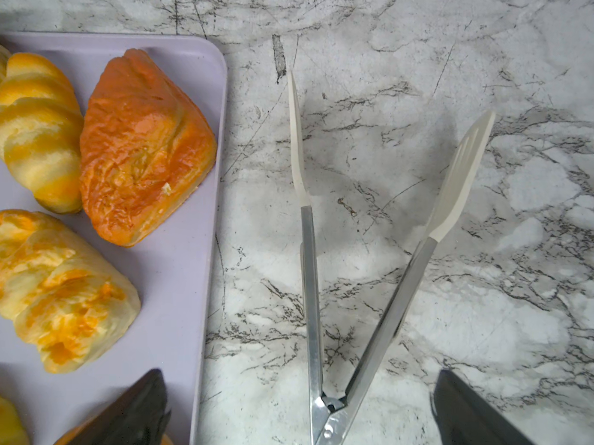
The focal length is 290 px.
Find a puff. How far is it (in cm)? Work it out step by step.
Pixel: (147, 138)
Edges: (81, 194), (185, 94)
Span in the image = sqrt((185 - 81)^2 + (194 - 94)^2) = 144 px
Real span ≈ 10.1 cm
Distance from the camera = focal length * real span / span in the image = 290 * 10.1 / 144 = 20.3 cm
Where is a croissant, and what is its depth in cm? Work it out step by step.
Pixel: (36, 123)
Edges: (34, 197), (37, 55)
Span in the image = sqrt((37 - 34)^2 + (197 - 55)^2) = 142 px
Real span ≈ 11.1 cm
Distance from the camera = focal length * real span / span in the image = 290 * 11.1 / 142 = 22.7 cm
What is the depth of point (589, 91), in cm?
24.7
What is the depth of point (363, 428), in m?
0.203
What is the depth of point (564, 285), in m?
0.219
